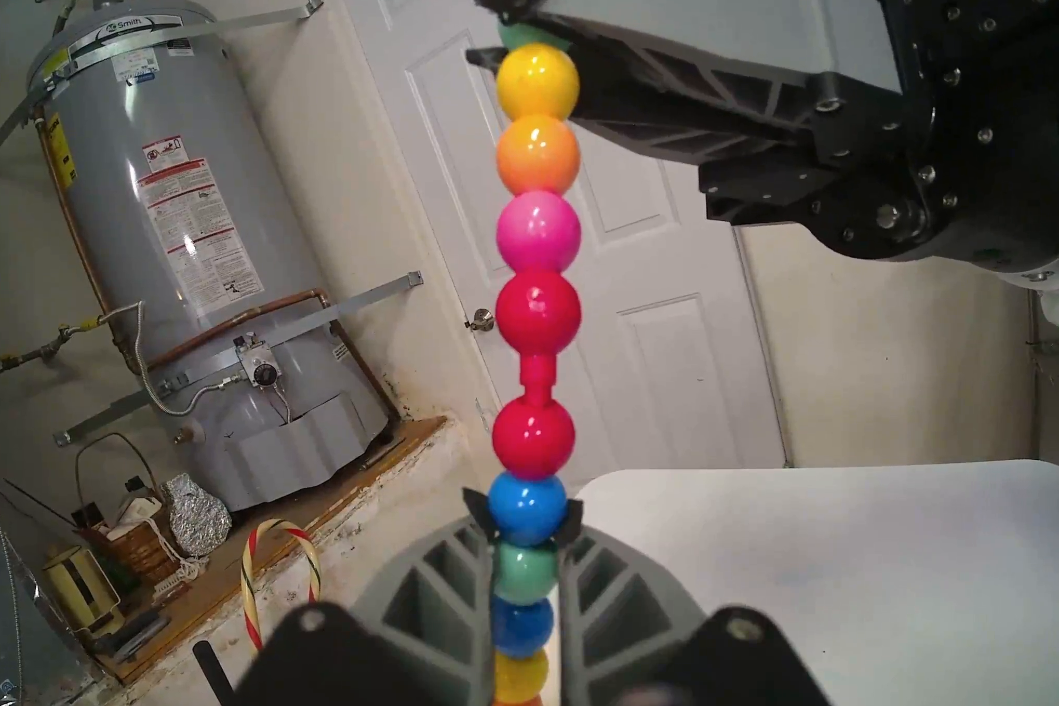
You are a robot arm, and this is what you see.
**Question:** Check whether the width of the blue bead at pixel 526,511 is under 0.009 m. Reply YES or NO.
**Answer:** NO.

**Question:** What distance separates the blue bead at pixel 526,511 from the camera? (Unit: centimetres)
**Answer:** 12.0 cm.

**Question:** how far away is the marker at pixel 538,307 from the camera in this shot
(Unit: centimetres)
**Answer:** 11.4 cm.

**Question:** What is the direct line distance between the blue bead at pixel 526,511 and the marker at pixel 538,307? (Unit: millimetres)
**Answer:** 48 mm.

